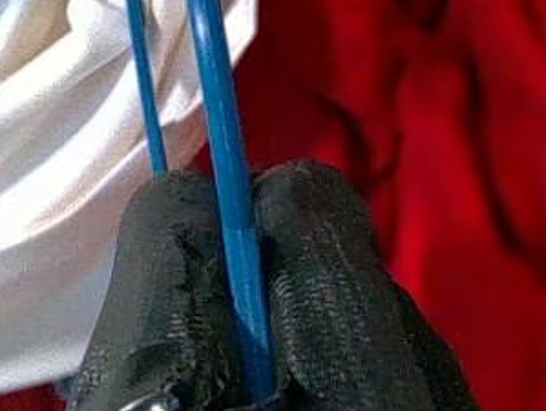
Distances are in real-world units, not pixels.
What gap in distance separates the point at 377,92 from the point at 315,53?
18 millimetres

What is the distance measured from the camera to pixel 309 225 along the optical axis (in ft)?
0.250

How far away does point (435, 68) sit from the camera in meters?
0.184

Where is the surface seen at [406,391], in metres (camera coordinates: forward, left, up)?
(0.063, -0.011, -0.015)

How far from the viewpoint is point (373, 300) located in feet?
0.226

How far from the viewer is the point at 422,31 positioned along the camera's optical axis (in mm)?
187

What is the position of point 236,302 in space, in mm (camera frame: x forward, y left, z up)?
(69, 3, -9)

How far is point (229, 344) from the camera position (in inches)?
2.60

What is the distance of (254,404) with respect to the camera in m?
0.065

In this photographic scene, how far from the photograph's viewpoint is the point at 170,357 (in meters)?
0.062

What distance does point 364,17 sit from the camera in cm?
18.2

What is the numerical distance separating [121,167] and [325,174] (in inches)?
4.15
